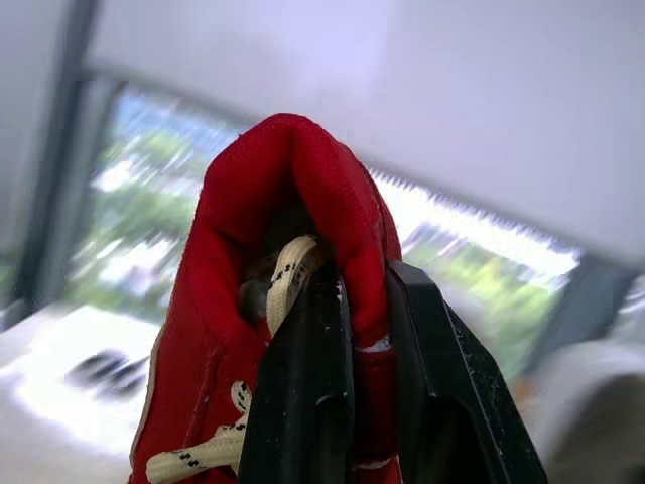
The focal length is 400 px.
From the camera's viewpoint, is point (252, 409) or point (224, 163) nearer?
point (252, 409)

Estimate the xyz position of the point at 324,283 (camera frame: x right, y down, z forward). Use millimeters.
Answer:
(0, 8, 84)

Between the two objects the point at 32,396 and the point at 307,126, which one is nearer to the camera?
the point at 307,126

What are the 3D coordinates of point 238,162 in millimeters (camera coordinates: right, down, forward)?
(-20, -19, 92)

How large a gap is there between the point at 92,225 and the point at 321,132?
2.876 ft

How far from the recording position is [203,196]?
100mm

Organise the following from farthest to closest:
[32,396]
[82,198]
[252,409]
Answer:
[82,198] > [32,396] > [252,409]

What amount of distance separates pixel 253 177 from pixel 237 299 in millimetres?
29

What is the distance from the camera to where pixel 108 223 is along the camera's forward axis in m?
0.828

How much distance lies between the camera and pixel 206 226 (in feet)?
0.328

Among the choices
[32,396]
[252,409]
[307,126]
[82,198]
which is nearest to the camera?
[252,409]

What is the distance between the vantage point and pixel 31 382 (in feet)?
1.437

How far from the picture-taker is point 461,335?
0.070 m

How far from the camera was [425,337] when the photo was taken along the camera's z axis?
0.219ft

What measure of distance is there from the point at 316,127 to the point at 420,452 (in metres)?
0.067

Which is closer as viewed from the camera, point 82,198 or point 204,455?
point 204,455

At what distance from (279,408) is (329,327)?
1.6 centimetres

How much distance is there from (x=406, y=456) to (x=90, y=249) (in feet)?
2.994

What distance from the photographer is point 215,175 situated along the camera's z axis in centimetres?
9.5

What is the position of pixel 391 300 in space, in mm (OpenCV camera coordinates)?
(13, 11, 80)

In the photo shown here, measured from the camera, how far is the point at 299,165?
88 mm

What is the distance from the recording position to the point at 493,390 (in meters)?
0.063
